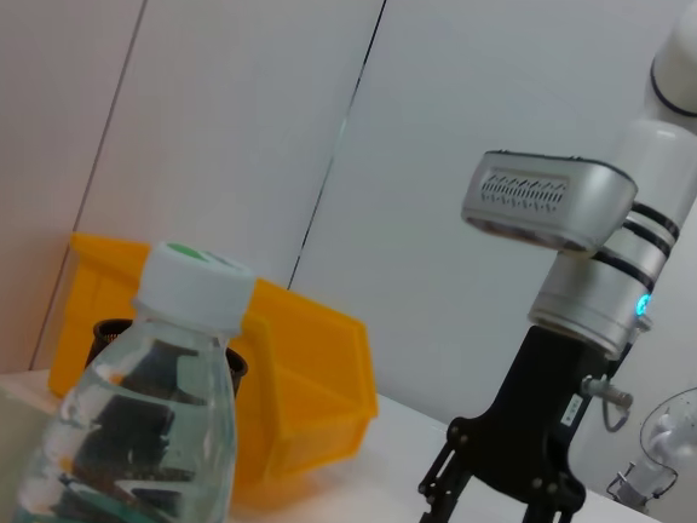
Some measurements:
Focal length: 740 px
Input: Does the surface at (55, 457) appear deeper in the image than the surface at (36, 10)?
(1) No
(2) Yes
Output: 1
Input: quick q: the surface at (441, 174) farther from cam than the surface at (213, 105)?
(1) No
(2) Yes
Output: 2
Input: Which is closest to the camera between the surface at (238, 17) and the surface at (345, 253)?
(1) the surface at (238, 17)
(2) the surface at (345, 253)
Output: 1
